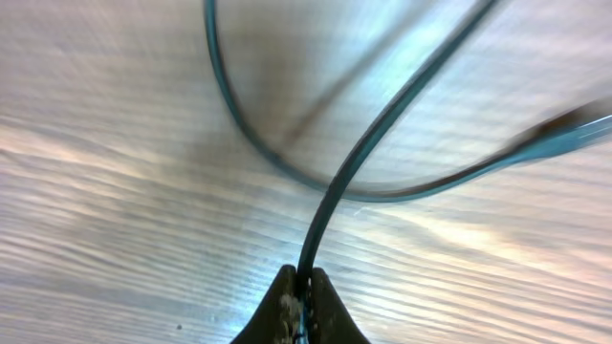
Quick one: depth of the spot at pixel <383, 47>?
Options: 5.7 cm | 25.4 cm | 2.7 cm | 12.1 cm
12.1 cm
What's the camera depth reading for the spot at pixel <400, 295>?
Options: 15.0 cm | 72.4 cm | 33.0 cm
15.0 cm
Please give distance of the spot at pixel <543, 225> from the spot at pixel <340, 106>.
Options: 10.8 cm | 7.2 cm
10.8 cm
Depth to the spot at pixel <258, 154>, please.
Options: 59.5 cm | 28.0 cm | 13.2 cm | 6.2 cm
13.2 cm
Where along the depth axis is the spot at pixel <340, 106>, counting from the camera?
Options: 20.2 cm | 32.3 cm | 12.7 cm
12.7 cm
